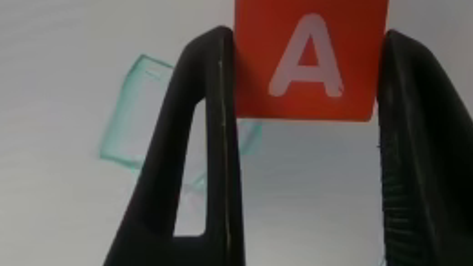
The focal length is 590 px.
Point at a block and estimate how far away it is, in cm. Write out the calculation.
Position in the image: (308, 10)
Edge pixels: (235, 41), (380, 46)
Apparent size = √((380 − 235)² + (46 − 41)²) = 145 px
Real size ≈ 2.9 cm
Depth = focal length × real size / apparent size = 590 × 2.9 / 145 = 11.8 cm
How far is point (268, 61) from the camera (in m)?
0.12
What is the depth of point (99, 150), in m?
0.19
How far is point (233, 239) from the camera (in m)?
0.08
